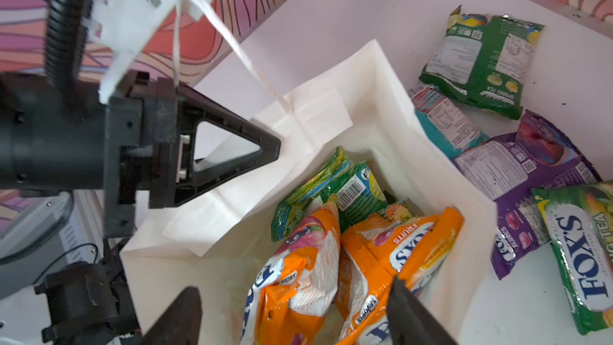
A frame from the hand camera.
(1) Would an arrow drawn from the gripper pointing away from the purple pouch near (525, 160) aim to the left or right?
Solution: Left.
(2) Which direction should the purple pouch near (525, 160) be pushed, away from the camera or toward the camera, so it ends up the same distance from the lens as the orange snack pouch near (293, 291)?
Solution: Toward the camera.
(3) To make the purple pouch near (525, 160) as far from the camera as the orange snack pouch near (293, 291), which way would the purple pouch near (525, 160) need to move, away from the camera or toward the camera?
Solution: Toward the camera.
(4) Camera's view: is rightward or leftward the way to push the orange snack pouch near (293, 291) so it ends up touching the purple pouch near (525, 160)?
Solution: Rightward.
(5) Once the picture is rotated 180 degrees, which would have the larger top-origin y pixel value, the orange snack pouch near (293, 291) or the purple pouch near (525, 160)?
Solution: The purple pouch.
